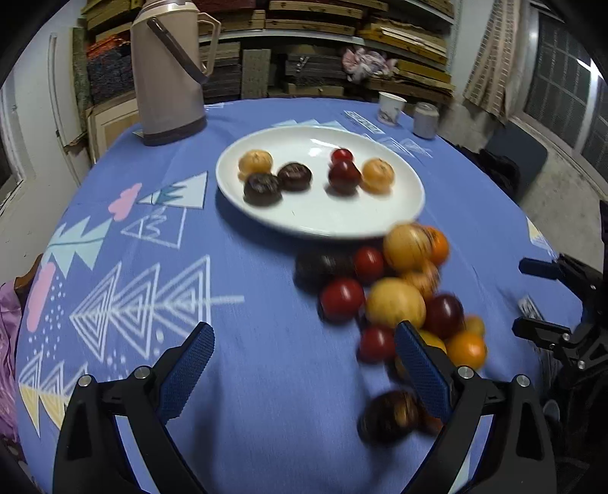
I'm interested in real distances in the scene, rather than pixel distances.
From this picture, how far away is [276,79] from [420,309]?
1870 millimetres

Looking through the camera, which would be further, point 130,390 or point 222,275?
point 222,275

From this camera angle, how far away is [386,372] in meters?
0.151

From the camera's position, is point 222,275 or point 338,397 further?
point 222,275

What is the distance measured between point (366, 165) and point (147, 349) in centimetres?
30.3

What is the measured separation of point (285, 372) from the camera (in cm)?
14.8

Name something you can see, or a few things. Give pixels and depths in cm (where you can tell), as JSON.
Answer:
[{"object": "paper cup", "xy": [391, 108], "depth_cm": 48.6}, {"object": "white plate", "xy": [410, 198], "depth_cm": 25.9}, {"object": "can", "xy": [424, 120], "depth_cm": 45.6}, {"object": "beige thermos", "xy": [167, 72]}]

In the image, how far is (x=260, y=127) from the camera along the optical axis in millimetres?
427

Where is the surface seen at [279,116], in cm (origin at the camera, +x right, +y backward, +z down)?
(-6.2, -48.2, -34.1)

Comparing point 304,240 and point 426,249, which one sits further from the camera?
point 304,240

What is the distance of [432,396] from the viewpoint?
67 millimetres

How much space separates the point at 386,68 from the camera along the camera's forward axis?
1.045 metres

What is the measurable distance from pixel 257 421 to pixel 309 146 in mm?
361

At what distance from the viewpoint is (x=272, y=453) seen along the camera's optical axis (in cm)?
10.9

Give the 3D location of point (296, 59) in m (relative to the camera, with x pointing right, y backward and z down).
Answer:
(-0.047, -1.011, -1.178)

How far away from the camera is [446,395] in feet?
0.193

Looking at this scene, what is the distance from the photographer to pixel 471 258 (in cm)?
23.4

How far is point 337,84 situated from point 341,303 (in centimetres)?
152.8
